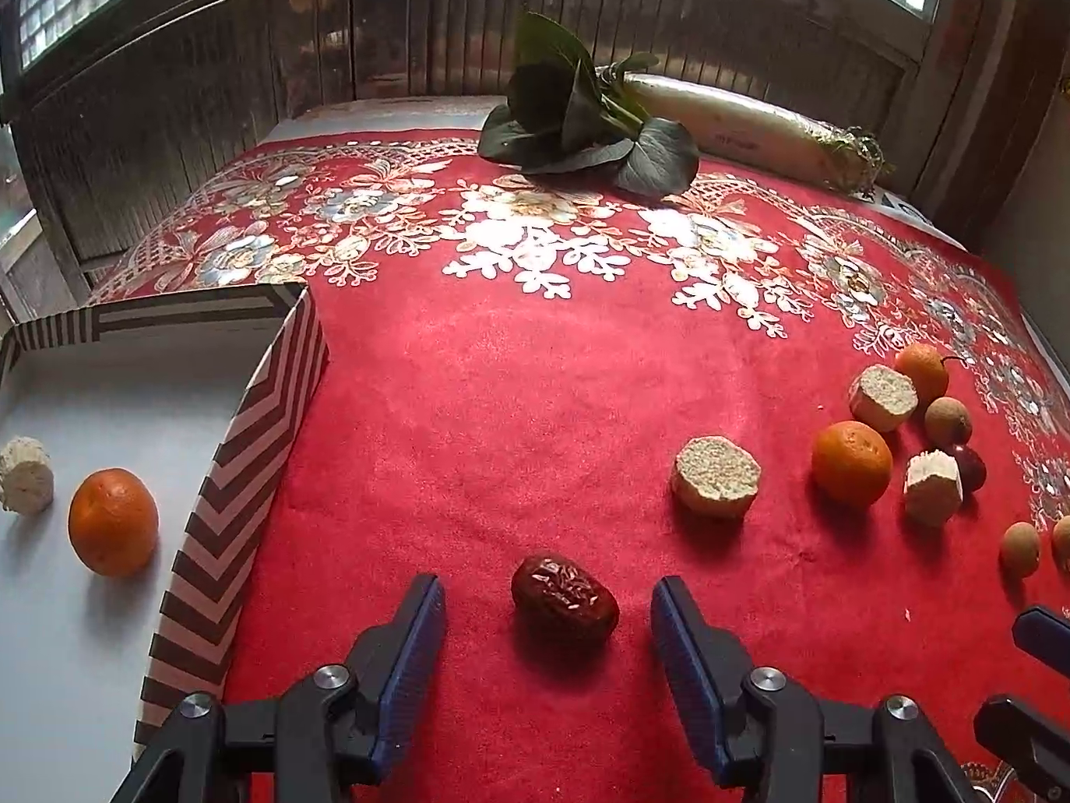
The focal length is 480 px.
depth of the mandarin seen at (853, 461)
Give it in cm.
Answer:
14.0 centimeters
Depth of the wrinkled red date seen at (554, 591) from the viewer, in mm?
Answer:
115 millimeters
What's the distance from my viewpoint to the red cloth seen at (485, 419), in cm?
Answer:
16.1 centimeters
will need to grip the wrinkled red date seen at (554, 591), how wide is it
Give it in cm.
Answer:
1.8 centimeters
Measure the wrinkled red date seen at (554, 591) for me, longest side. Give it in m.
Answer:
0.028 meters
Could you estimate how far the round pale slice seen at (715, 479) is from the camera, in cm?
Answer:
13.8 centimeters
